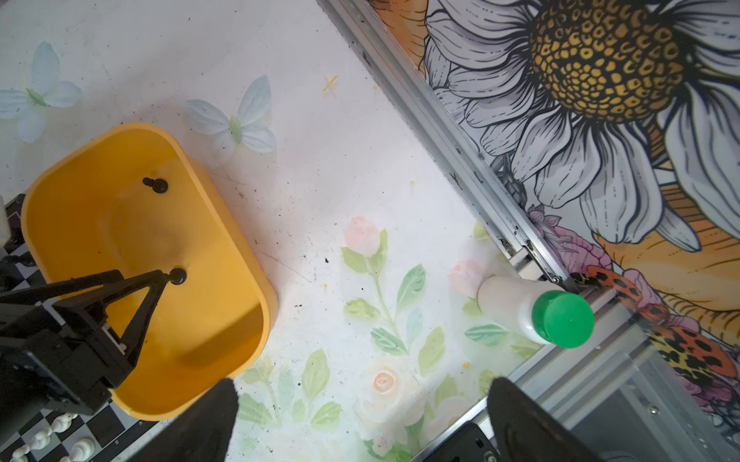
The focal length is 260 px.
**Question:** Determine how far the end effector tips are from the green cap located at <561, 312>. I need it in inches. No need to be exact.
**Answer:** 7 in, roughly.

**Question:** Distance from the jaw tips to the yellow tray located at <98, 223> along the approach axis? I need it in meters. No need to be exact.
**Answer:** It's 0.22 m.

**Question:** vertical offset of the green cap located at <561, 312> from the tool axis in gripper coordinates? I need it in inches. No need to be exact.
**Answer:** In the end effector's frame, the vertical correction needed to align with the green cap located at <561, 312> is 2 in down.

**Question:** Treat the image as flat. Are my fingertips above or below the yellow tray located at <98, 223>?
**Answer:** In the image, the fingertips are below the yellow tray located at <98, 223>.

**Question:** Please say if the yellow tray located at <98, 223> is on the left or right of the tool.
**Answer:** Left, no doubt.

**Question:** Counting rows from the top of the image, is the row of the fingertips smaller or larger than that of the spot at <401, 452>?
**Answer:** The row number is smaller for the fingertips.

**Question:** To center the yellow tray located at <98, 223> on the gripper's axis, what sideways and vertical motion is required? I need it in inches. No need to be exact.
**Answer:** It's 12 in to the left and 1 in down in the gripper's frame.

